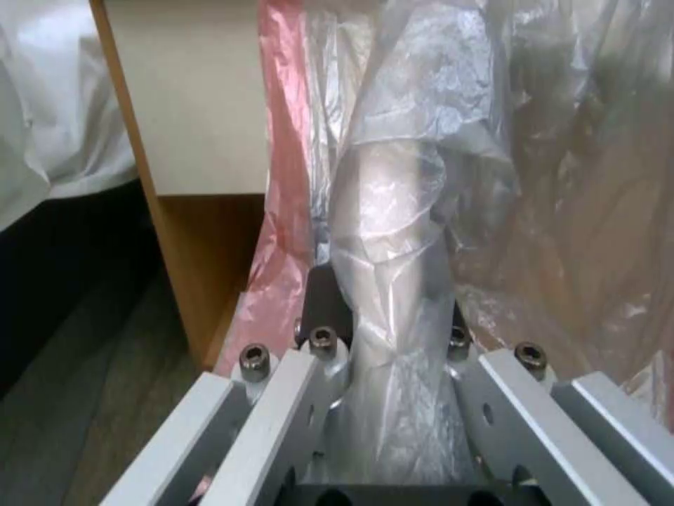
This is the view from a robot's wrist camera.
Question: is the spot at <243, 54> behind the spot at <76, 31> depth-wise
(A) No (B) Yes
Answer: (A)

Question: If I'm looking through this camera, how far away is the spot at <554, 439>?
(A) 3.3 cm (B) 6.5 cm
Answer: (B)

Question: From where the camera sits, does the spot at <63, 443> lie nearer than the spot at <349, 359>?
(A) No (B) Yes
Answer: (A)

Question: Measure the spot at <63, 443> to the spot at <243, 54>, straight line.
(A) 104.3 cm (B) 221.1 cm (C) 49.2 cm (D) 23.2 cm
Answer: (C)

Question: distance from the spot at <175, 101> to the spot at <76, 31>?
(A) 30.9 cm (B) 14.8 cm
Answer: (B)

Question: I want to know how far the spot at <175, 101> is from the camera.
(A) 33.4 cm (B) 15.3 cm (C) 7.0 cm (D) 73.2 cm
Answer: (A)

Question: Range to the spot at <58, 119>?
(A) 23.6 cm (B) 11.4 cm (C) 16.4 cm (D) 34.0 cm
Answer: (D)

